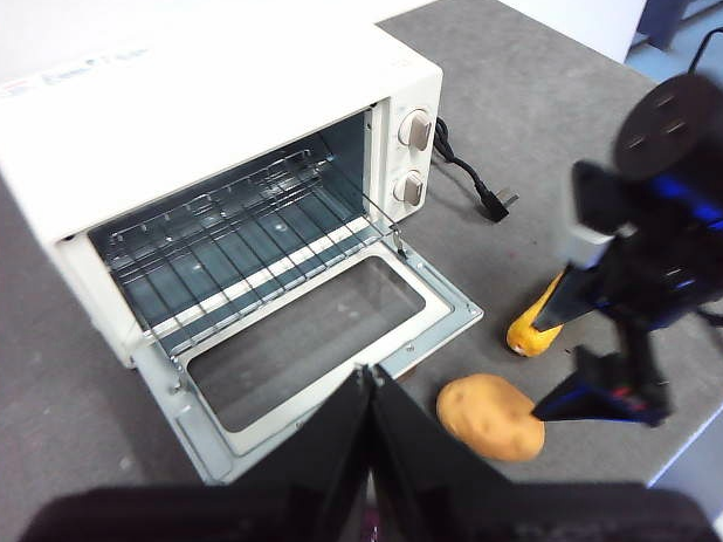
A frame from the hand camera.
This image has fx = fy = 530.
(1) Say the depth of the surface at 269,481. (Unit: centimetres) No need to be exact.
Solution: Estimated at 8 cm.
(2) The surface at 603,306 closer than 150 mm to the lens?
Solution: no
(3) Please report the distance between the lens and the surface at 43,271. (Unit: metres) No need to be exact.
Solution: That's 0.60 m.
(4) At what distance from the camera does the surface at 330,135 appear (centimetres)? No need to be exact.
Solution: The surface at 330,135 sits about 60 cm away.
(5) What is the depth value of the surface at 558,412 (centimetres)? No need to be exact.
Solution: Roughly 39 cm.
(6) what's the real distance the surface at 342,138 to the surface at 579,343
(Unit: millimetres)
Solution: Estimated: 326 mm.
